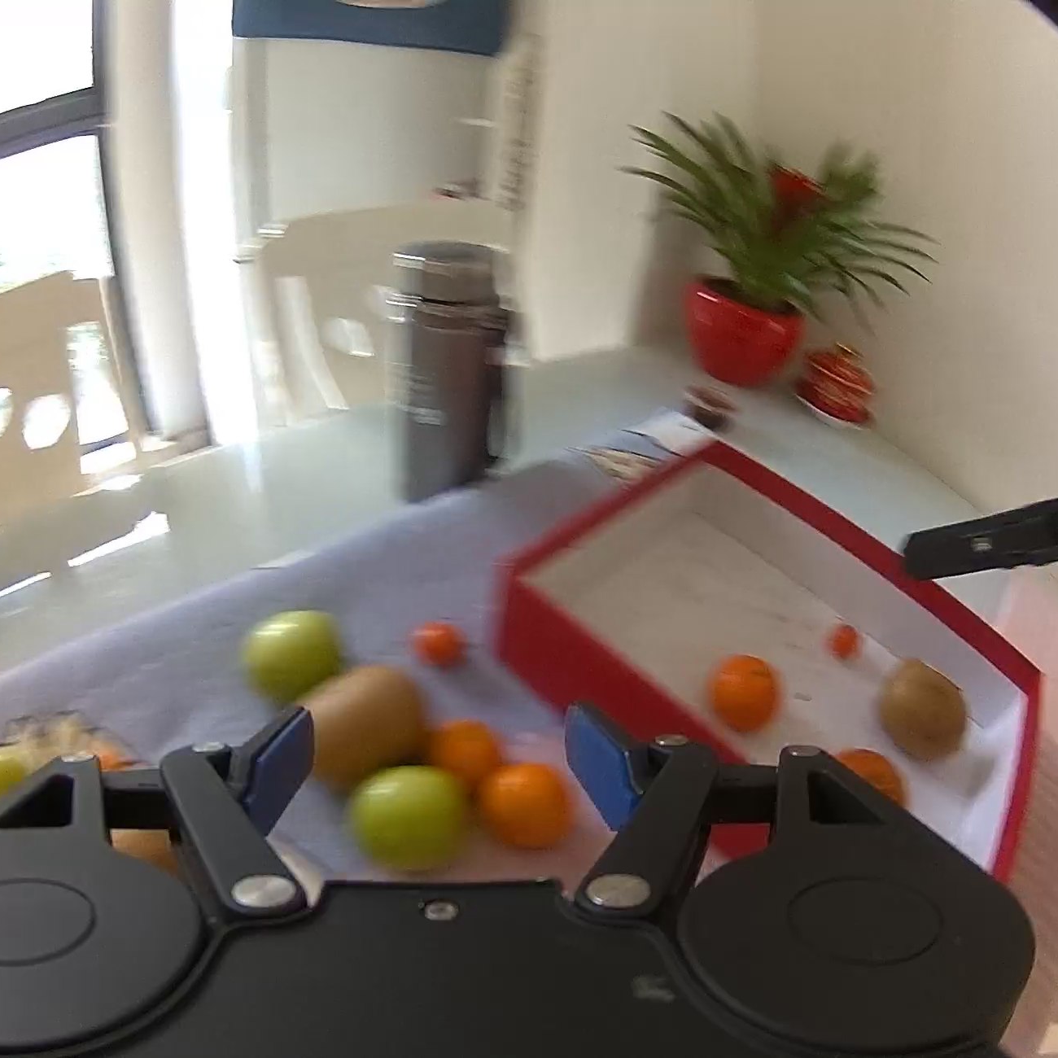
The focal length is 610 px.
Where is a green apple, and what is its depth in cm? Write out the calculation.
Position in the image: (290, 652)
Edges: (248, 678), (336, 628)
Apparent size = sqrt((336 - 248)**2 + (678 - 628)**2) = 101 px
True size ~ 5.1 cm
Depth = focal length * true size / apparent size = 610 * 5.1 / 101 = 30.8 cm
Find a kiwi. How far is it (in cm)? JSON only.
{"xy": [924, 710], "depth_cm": 25.5}
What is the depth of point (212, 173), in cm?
92.3
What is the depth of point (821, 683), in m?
0.321
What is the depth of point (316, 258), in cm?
58.8
